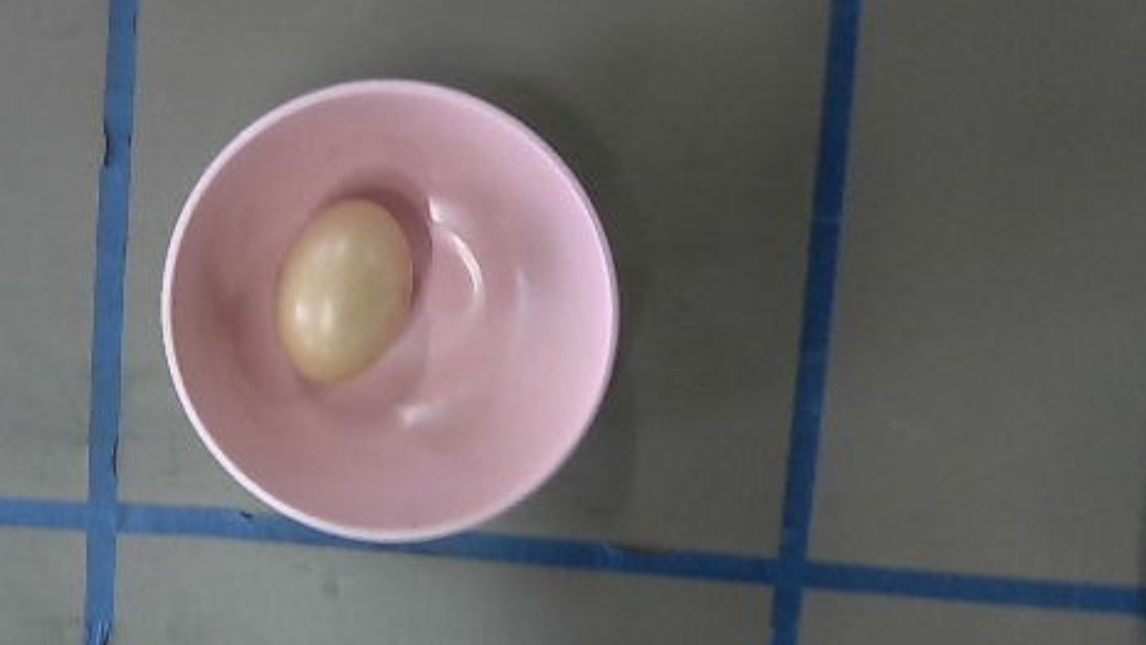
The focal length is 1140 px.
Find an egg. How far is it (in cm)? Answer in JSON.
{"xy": [344, 285], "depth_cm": 35.8}
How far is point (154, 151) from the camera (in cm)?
39.0
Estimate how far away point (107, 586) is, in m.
0.404
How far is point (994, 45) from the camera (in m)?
0.378
